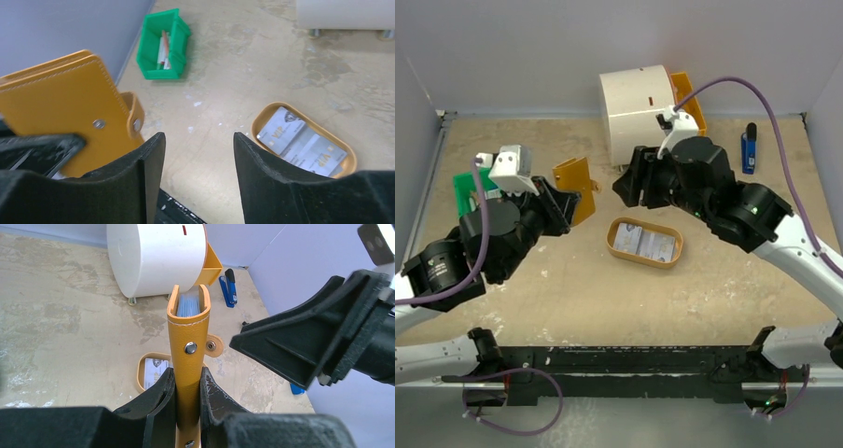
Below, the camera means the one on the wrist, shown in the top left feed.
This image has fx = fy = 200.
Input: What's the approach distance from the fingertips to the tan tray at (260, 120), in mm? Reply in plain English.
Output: The along-axis distance from the fingertips to the tan tray at (260, 120) works out to 182 mm.
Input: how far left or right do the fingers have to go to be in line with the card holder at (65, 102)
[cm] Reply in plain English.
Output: Measured left/right from the fingertips, the card holder at (65, 102) sits 9.5 cm left.
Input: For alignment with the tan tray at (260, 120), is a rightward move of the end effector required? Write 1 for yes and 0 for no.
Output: 1
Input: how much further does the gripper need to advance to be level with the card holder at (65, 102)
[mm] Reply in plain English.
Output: Ignoring sideways offset, the card holder at (65, 102) is ahead of the fingertips along the gripper's pointing direction by 14 mm.
